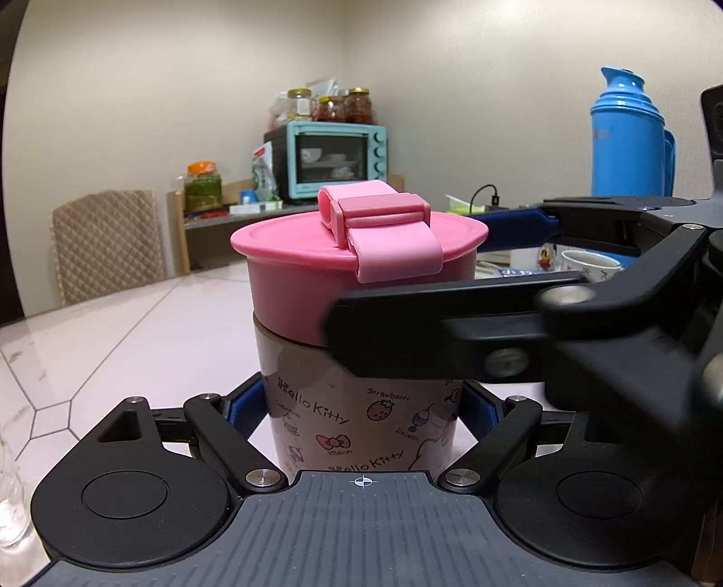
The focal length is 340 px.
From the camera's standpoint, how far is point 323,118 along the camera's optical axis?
1.164 meters

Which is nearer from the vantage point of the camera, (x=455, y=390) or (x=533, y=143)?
(x=455, y=390)

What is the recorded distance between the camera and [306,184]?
117.1cm

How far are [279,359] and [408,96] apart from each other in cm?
135.9

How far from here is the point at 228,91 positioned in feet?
3.660

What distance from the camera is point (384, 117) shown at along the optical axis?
128.5cm

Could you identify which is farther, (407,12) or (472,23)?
(407,12)

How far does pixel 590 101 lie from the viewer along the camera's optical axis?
657 mm

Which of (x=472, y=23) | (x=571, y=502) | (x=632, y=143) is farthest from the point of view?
(x=472, y=23)

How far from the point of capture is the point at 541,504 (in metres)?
0.051

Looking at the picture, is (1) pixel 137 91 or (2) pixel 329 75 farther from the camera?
(2) pixel 329 75

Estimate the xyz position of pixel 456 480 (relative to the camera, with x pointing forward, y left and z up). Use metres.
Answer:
(0.063, -0.020, -0.039)

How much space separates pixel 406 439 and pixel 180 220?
3.146 ft

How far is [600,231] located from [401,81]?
1351 mm

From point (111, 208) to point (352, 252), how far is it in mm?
1214

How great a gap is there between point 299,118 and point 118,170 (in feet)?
2.358

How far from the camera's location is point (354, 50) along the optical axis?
1305mm

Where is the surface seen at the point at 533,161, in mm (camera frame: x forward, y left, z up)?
(866, -511, 415)

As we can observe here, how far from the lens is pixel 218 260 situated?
123.8 cm

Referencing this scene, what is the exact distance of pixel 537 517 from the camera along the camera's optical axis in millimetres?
48

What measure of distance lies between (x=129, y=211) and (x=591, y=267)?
4.133 ft

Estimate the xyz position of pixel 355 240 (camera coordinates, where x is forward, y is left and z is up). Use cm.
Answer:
(8.0, 0.2, 1.4)

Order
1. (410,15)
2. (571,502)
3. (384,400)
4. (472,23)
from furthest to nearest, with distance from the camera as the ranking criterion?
(410,15) → (472,23) → (384,400) → (571,502)
